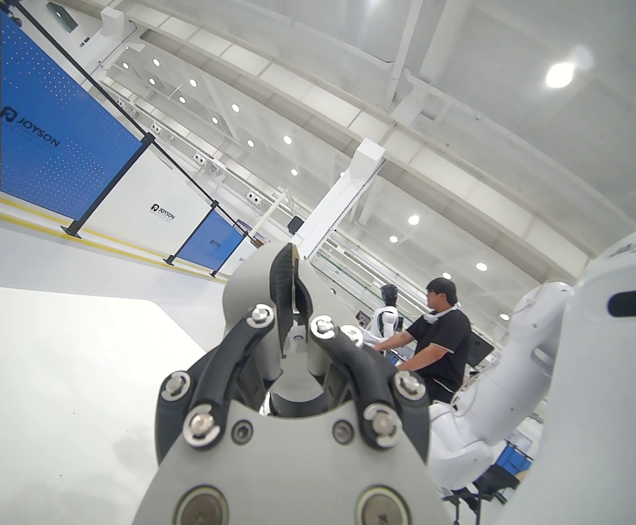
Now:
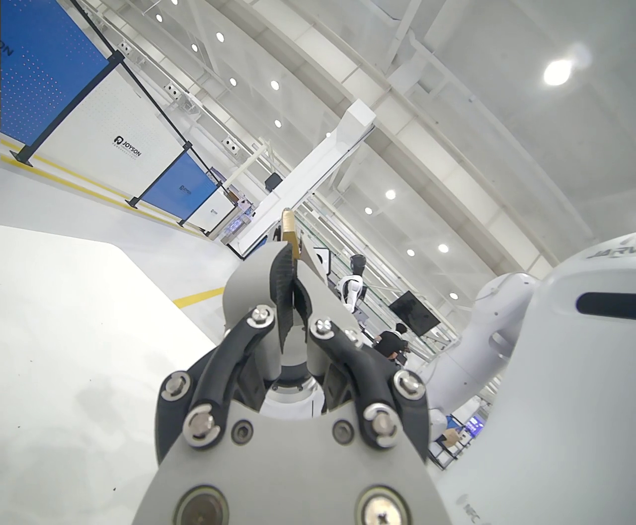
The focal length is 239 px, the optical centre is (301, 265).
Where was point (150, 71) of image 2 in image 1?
[179, 145]
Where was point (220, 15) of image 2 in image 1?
[233, 89]
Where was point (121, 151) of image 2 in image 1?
[158, 216]
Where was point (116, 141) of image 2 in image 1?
[153, 208]
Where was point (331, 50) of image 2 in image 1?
[334, 101]
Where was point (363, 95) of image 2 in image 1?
[370, 134]
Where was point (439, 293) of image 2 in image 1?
[488, 315]
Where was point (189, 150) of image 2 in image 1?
[216, 208]
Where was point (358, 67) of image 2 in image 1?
[361, 110]
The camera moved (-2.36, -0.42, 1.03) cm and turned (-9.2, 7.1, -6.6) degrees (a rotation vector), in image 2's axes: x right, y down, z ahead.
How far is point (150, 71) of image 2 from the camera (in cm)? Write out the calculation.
Same point in image 1: (179, 145)
Lens distortion: too large to triangulate
Depth ≈ 518.1 cm
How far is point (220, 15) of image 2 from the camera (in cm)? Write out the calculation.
Same point in image 1: (233, 89)
Lens distortion: too large to triangulate
Depth ≈ 422.7 cm
